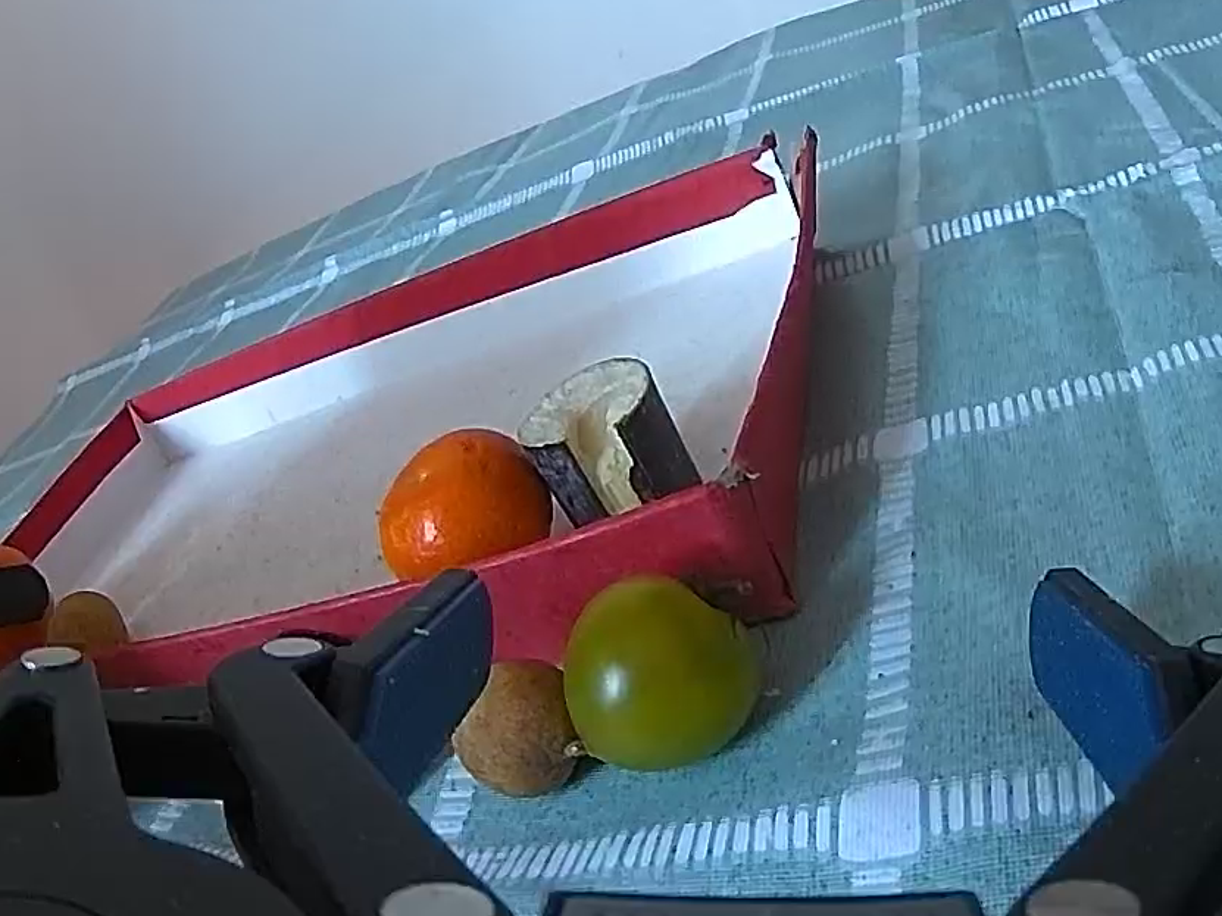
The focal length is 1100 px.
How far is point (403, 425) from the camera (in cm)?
36.8
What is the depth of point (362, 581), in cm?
29.0
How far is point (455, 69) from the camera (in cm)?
94.3
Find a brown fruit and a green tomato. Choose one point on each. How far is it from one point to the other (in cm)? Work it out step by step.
Brown fruit: pixel (516, 743), depth ≈ 18.6 cm
Green tomato: pixel (655, 669), depth ≈ 17.5 cm
Difference in the image plane ≈ 3.3 cm
Depth difference = 18.6 − 17.5 = 1.1 cm
Distance = √(difference in the image plane² + depth difference²) = √(3.3² + 1.1²) = 3.5 cm
